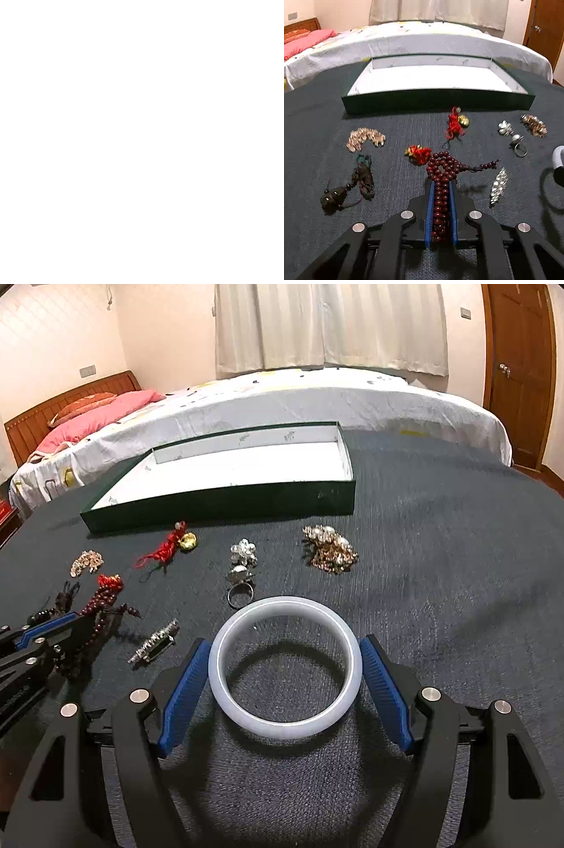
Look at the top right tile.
| farther item, the beads at x=442, y=183 vs the brooch at x=499, y=185 | the brooch |
| straight-line distance the bright red tassel at x=419, y=153 to the brooch at x=499, y=185 | 86 millimetres |
| the box at x=437, y=103 distance from viewpoint | 227 millimetres |
| depth to the spot at x=448, y=102 | 226 millimetres |
| nearest pick (the spot at x=462, y=58, the bright red tassel at x=419, y=153) | the bright red tassel at x=419, y=153 |
| camera distance the spot at x=343, y=31 minus the spot at x=376, y=115 | 1241 millimetres |
| depth reading for the spot at x=451, y=15 | 1362 millimetres |
| camera depth of the spot at x=563, y=159 | 153 millimetres |
